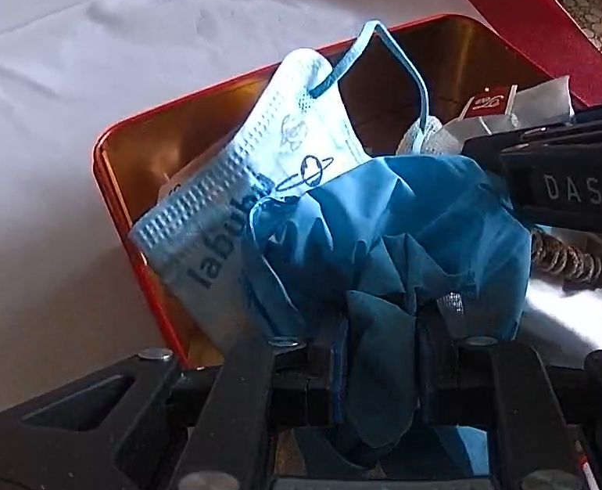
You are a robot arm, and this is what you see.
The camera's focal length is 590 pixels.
Of the red tin box located at (110, 153) and the light blue face mask located at (263, 169), the shallower in depth is the light blue face mask.
The distance separating the light blue face mask located at (263, 169) and point (560, 153) is roughly eight centimetres.
Between the bunched blue disposable glove located at (388, 247) and point (258, 50), the nearer to the camera turns out to be the bunched blue disposable glove located at (388, 247).
A straight line from the red tin box located at (110, 153) to point (258, 50) would be fifteen centimetres long.
From the look of it, point (440, 6) is thirty-four centimetres from the camera.
